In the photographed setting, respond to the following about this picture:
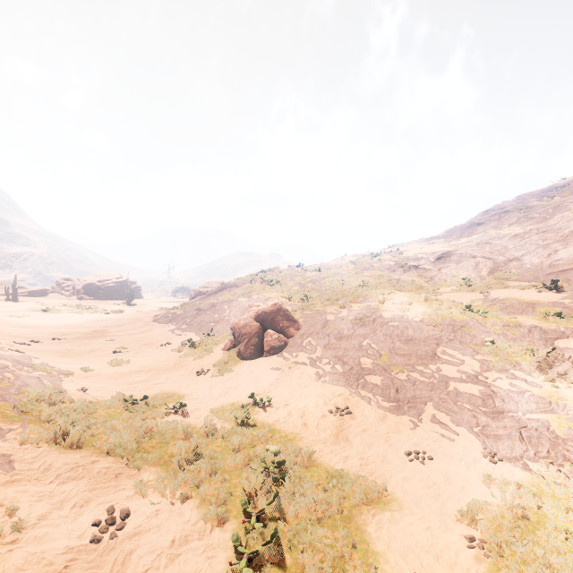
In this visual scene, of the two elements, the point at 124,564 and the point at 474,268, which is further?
the point at 474,268

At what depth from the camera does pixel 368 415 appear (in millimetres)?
9398

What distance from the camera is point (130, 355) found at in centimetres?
1606

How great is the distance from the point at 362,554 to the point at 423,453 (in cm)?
363

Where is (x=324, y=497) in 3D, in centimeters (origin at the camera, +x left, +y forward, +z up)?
(-79, 593, -436)

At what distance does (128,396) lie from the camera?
10445 millimetres

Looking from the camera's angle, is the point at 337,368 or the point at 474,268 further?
the point at 474,268

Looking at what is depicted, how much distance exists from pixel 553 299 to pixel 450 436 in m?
10.3

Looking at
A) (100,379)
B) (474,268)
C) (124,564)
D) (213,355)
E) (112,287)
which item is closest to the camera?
(124,564)

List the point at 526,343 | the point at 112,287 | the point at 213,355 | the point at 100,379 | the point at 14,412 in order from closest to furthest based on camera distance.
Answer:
the point at 14,412 < the point at 526,343 < the point at 100,379 < the point at 213,355 < the point at 112,287

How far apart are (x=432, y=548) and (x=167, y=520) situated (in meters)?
4.70

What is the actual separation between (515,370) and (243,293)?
18372 millimetres

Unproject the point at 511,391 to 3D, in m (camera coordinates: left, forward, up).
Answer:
(-6.91, 8.79, -3.23)

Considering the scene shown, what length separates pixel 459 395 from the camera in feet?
30.2

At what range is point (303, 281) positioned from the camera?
2444cm

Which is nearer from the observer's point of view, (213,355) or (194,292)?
(213,355)

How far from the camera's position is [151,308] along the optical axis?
141 feet

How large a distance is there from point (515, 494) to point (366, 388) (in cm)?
504

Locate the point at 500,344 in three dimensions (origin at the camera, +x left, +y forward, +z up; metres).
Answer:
(-8.13, 10.86, -2.19)

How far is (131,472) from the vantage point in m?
6.21

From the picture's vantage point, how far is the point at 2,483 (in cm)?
502

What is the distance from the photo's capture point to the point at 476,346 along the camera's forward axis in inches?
440

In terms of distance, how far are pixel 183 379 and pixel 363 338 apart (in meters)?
8.39
